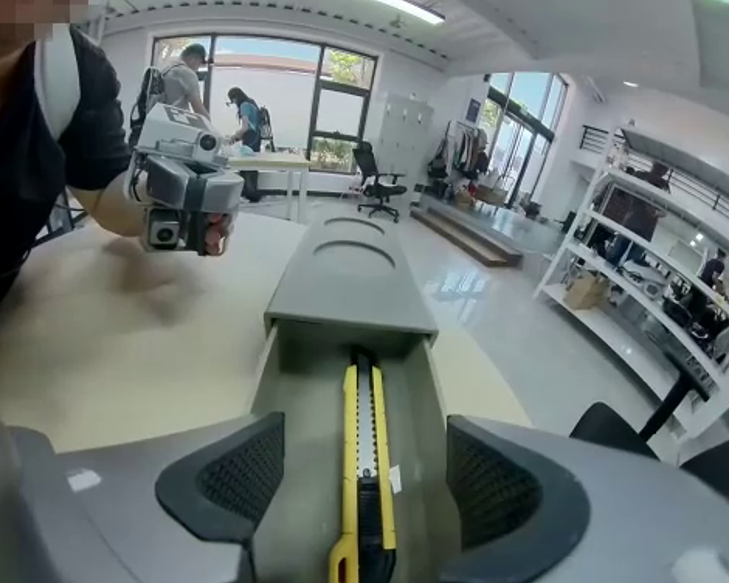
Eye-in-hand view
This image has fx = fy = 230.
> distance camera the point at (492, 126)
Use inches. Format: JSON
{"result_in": 172.3}
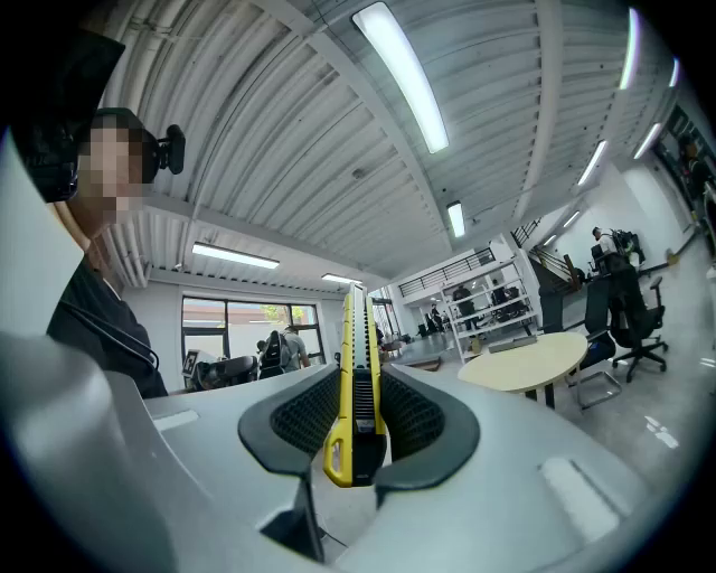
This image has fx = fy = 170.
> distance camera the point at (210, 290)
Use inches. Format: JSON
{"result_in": 112.8}
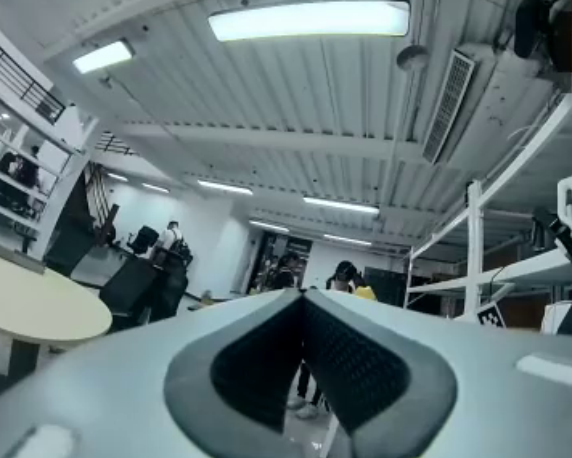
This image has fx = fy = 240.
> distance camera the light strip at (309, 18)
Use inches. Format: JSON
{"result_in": 38.6}
